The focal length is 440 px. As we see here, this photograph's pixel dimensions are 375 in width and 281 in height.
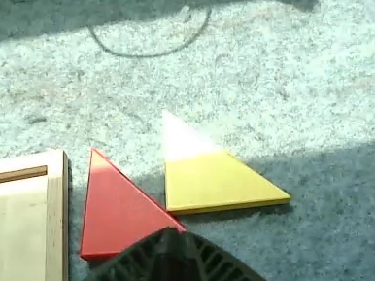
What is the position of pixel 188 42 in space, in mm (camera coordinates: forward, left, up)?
(306, 0, 68)

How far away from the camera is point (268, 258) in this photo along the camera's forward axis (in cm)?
22.1

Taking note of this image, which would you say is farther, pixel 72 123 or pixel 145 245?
pixel 72 123

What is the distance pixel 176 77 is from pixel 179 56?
0.018 meters

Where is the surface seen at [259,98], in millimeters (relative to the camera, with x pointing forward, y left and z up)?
(273, -45, 26)

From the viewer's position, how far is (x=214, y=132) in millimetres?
264

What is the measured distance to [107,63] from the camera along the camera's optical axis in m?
0.306

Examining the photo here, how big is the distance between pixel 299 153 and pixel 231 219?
0.056 meters

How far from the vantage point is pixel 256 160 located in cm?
25.0

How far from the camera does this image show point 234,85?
0.281m

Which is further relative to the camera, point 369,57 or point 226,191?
point 369,57

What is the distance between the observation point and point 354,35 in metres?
0.288

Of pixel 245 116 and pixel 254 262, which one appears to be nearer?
pixel 254 262

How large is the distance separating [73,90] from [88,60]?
0.026 metres

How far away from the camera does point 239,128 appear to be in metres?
0.263

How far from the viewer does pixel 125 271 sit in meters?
0.103

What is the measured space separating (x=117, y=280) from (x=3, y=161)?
0.624 feet
